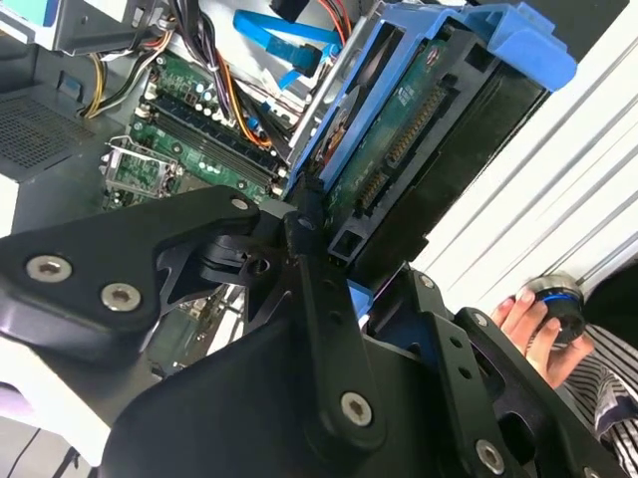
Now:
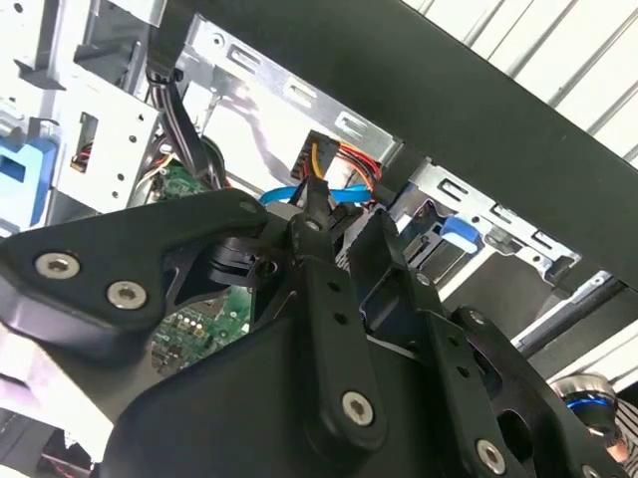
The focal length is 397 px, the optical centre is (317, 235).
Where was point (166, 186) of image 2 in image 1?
[163, 77]
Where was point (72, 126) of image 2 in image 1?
out of view
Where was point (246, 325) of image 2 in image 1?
hidden
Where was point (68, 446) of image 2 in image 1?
hidden
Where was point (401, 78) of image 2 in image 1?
out of view
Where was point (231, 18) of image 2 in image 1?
out of view
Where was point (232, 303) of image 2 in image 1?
hidden
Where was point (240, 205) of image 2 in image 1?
on the gripper
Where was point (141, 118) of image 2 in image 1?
out of view
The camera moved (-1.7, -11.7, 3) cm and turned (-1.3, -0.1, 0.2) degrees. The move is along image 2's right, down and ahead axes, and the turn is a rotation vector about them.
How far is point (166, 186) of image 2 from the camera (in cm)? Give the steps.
Match in image 1: (163, 77)
Lens distortion: small
Without the rotation = (163, 77) rotated by (1.3, 0.1, -0.2) degrees = (162, 67)
Parallax in y = 67 - 186 = -119 px
Pixels from centre = 67 - 235 = -168 px
Depth = (focal length · move down - pixels from centre · move ahead) / parallax = (397 · (-11.7) - (-168) · 3) / (-119) = (-4644.9 - (-504)) / (-119) = -4140.9 / (-119) = 34.8 cm
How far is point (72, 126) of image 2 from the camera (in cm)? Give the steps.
Match in image 1: out of view, so can't triangulate
Depth by eye ≈ 16.4 cm
